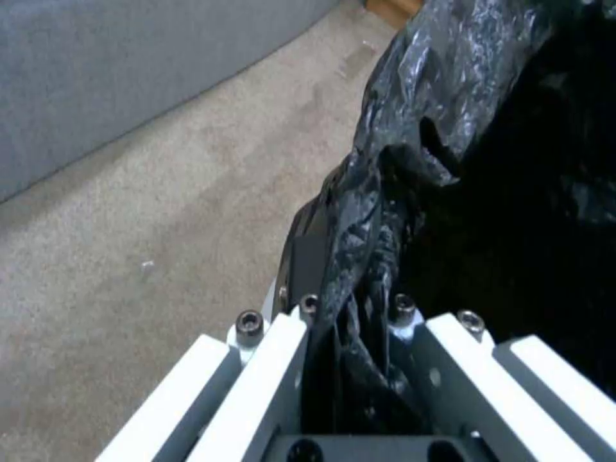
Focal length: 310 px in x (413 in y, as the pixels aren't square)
Q: Looking at this photo, what's the depth of the spot at pixel (83, 83)?
A: 39.5 centimetres
Q: At what distance from the camera does the spot at pixel (399, 181) appear?
A: 11.3 centimetres
Q: camera to the spot at pixel (450, 135) distance pls
A: 11.2 centimetres
Q: If I'm looking through this camera, how far away is the spot at pixel (417, 353)?
A: 9.2 centimetres
Q: Work out how far the spot at pixel (297, 179) is from the camera's viewpoint.
A: 56.7 centimetres
Q: I want to know how far the spot at pixel (295, 120) is from the camera.
A: 64.5 centimetres
Q: What's the z-distance of the spot at pixel (43, 412) from the camera?
A: 30.5 centimetres
